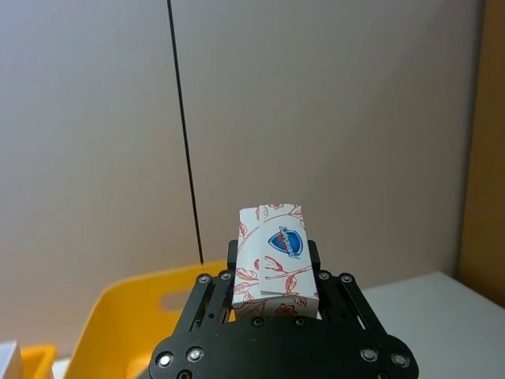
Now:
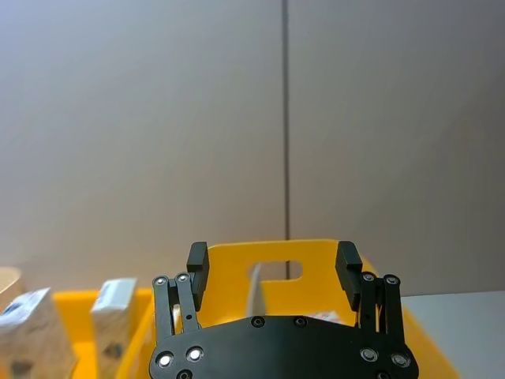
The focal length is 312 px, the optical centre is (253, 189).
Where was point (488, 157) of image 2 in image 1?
[384, 160]
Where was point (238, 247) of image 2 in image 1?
[146, 281]
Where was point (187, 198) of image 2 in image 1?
[82, 234]
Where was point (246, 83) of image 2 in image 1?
[135, 102]
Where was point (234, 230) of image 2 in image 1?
[142, 261]
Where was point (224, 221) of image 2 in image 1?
[129, 253]
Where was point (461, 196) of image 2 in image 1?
[364, 199]
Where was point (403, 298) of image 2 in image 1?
hidden
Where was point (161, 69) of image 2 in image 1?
[28, 91]
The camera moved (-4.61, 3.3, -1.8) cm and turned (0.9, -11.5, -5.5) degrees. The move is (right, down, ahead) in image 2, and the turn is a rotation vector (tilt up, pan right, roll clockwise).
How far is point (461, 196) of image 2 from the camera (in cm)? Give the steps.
In image 1: (364, 199)
Lens distortion: small
Corrected for the turn = (364, 199) rotated by (-0.9, 11.5, 5.5) degrees = (439, 220)
Parallax in y = 220 − 196 = 24 px
Pixels from centre = 220 − 189 = 31 px
Depth = (focal length × move down − pixels from centre × move ahead) / parallax = (312 × 3.3 − 31 × (-1.8)) / 24 = (1029.6 − (-55.8)) / 24 = 1085.4 / 24 = 45.2 cm
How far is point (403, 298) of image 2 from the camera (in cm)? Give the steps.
In image 1: hidden, so can't triangulate
Depth ≈ 49.5 cm
